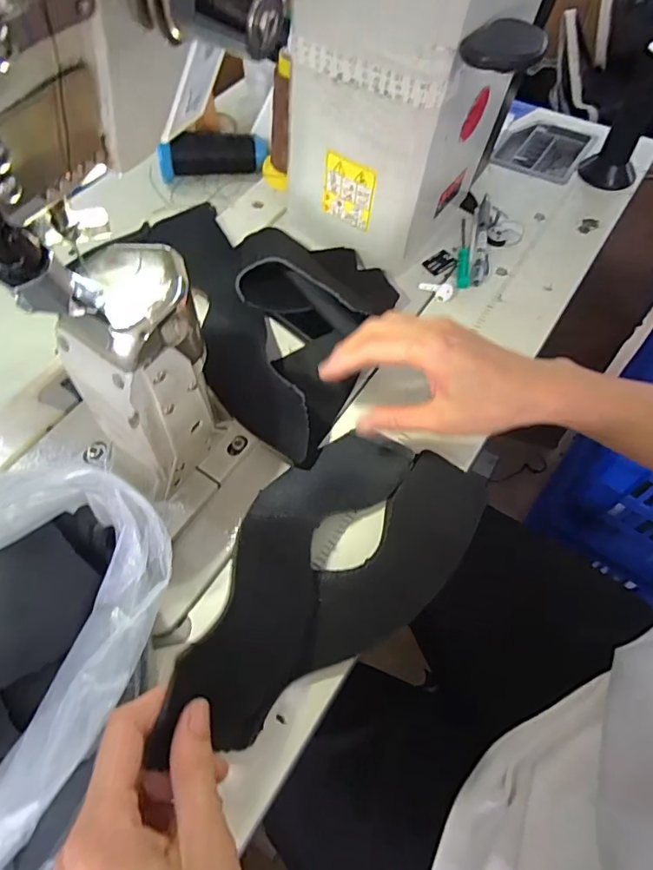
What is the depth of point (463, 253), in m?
0.52
